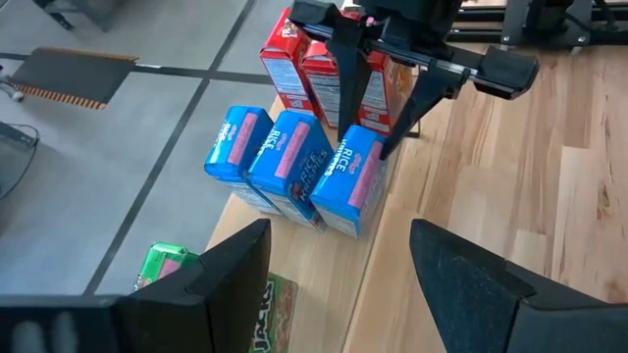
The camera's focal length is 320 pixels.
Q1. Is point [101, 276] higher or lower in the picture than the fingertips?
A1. lower

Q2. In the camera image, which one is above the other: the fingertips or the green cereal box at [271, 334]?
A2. the fingertips

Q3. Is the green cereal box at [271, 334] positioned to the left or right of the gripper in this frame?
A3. left

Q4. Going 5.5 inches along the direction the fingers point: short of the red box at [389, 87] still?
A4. yes

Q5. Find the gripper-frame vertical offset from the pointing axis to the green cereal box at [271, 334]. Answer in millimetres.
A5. down by 174 millimetres

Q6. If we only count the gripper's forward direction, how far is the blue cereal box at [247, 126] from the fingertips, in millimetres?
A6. 199 millimetres

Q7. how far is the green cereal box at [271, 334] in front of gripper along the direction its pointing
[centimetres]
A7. 12.4 centimetres

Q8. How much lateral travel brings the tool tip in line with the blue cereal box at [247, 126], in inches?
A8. left by 2.9 inches

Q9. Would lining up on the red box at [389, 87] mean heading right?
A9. yes

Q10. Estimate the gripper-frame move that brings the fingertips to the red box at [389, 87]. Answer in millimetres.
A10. right by 63 millimetres, up by 33 millimetres, forward by 239 millimetres

